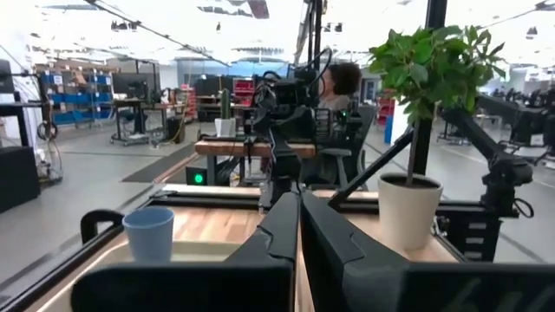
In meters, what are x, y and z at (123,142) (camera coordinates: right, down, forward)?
(-2.961, -0.298, 5.297)

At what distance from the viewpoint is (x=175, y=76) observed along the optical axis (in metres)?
5.450

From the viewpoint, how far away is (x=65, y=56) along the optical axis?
17.391 ft

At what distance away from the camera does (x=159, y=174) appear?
3688 millimetres

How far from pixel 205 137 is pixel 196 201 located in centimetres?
121.0

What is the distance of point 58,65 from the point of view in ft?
17.113

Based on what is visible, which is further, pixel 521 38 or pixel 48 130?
pixel 521 38

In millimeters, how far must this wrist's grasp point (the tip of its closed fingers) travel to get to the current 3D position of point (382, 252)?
48

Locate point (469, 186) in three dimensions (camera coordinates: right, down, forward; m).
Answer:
(2.388, 0.359, 3.497)

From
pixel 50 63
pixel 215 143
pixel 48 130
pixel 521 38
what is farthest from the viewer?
pixel 50 63

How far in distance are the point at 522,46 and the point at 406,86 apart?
555.8cm

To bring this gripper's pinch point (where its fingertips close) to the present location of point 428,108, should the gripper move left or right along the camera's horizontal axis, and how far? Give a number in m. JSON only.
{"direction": "right", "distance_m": 0.296}

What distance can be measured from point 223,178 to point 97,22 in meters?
4.781

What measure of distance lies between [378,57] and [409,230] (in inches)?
14.35

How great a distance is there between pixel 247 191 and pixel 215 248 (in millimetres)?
330

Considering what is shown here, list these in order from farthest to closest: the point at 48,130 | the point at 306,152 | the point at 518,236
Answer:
the point at 48,130, the point at 518,236, the point at 306,152

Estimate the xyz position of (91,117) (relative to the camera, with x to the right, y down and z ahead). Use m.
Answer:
(-3.851, -0.836, 5.695)

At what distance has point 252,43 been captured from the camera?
5003 millimetres

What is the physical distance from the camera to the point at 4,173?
2.660m

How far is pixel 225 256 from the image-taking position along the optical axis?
56.1 centimetres

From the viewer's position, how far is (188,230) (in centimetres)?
66.6

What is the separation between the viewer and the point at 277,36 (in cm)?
493.3

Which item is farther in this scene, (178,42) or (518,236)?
(178,42)

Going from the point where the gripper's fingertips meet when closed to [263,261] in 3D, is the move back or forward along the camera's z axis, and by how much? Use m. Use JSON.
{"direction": "back", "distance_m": 0.051}

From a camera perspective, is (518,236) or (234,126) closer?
(234,126)

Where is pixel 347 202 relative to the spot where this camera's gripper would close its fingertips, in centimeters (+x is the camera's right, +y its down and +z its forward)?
(18.5, 10.8, 70.2)

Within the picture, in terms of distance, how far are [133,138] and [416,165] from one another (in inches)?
216.70
